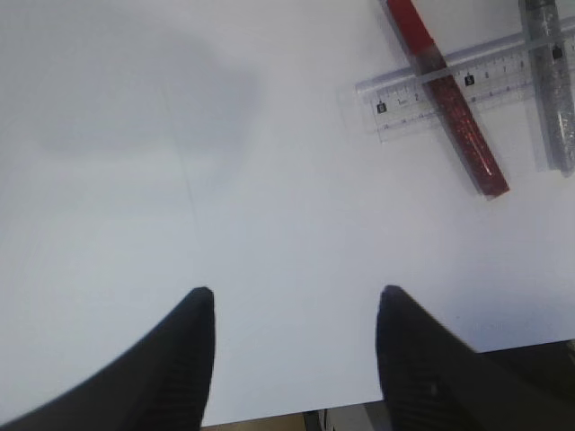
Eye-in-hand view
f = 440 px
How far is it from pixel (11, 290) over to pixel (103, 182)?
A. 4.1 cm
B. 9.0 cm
B.
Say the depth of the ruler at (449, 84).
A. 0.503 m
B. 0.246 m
B.
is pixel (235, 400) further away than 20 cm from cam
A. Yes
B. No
A.
